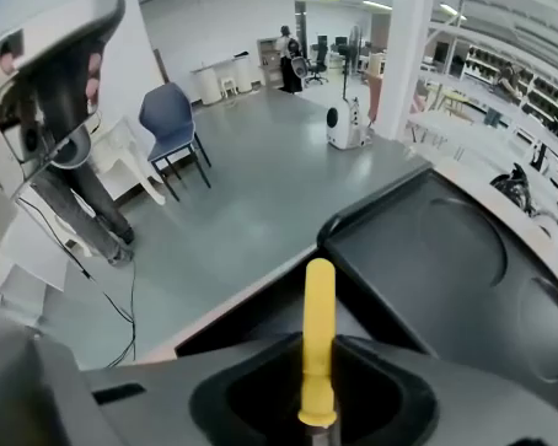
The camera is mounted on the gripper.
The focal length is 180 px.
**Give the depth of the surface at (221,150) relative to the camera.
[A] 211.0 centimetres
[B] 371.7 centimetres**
A

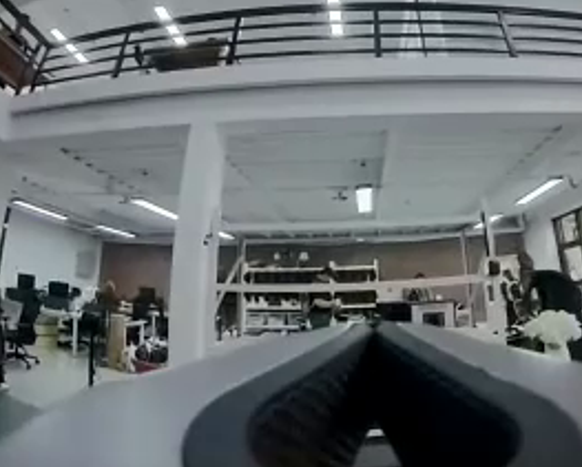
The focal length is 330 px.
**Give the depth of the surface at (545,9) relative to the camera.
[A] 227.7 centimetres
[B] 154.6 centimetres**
A

